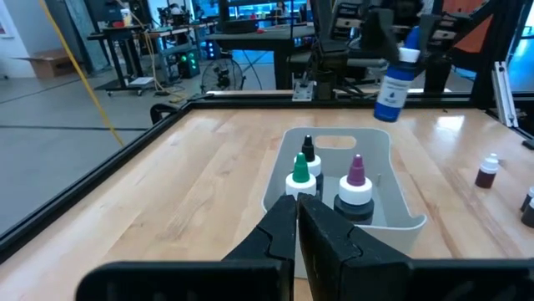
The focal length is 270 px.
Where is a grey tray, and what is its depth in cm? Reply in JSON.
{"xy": [399, 221], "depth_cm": 28.2}
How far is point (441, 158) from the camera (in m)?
0.45
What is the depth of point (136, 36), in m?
3.49
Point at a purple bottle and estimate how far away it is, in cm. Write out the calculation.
Location: (353, 201)
Opposite edges: (339, 189), (371, 189)
Apparent size = 371 - 339 = 32 px
Actual size ≈ 2.7 cm
Depth = focal length · actual size / apparent size = 270 · 2.7 / 32 = 22.8 cm
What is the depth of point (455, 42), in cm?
38.9
